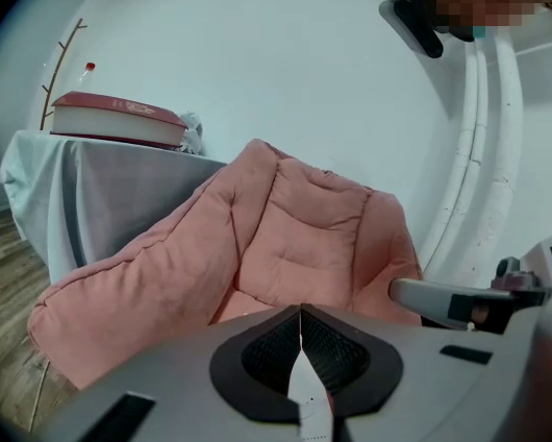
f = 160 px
Does pixel <359, 310> appear closer to the camera than pixel <261, 321> in this picture?
=> Nope.
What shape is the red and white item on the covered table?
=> It is a thick rectangular block.
Is the separation between the cushion at pixel <303, 247> and the camera under 80 centimeters?
=> Yep.
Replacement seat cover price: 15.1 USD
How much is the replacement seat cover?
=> The replacement seat cover costs 15.1 USD.
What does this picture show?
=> A gripper's view of a padded pink seat beside a cloth-covered table holding a thick red item, with white pipes along a pale wall.
Camera-to-pixel <330, 342> range?
=> 6.7 centimeters.
How far does pixel <411, 287> lie from the point of view of this shot?
=> 9.0 centimeters.
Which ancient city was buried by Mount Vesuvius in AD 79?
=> Pompeii
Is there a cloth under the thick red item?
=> Yes, a pale cloth is draped beneath it.
